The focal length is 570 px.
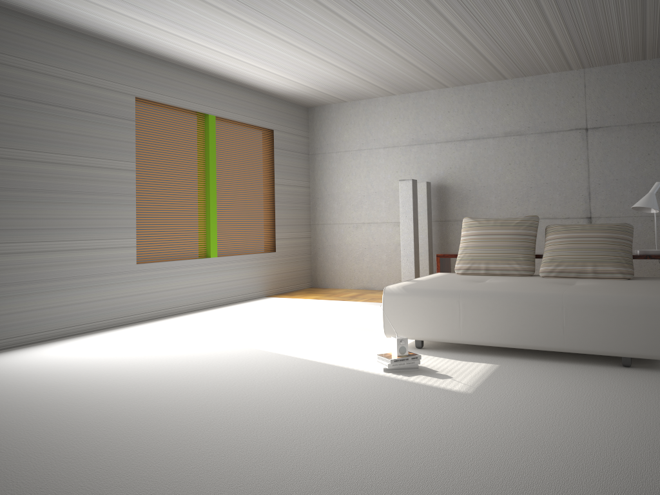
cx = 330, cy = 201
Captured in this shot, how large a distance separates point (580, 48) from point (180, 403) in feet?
20.0

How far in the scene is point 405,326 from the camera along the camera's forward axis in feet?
15.7

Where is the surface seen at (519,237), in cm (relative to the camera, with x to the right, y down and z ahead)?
(191, 36, 573)

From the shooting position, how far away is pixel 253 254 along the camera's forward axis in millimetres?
8443

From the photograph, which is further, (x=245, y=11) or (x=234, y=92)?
(x=234, y=92)

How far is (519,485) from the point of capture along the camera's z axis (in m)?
2.27

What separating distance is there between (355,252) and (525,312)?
527 centimetres

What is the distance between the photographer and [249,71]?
25.0 feet

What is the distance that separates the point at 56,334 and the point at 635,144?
728cm

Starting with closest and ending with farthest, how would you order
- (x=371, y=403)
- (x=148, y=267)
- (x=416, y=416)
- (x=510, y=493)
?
(x=510, y=493) < (x=416, y=416) < (x=371, y=403) < (x=148, y=267)

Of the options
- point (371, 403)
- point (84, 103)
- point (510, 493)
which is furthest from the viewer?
point (84, 103)

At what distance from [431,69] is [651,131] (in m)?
2.97

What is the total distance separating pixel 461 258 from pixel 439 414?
2.92 metres

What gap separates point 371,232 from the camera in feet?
30.7

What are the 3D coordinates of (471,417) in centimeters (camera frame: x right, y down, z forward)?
(77, 117, 308)

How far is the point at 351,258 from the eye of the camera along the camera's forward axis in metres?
9.51

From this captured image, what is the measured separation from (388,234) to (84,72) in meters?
5.12

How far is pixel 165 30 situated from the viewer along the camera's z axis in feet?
19.6

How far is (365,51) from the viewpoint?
6846 millimetres

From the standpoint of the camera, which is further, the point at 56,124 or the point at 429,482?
the point at 56,124

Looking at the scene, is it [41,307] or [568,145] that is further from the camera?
[568,145]

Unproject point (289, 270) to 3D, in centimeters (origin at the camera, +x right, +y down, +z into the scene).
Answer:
(-66, 111, 925)

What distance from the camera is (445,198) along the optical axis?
8.75 meters
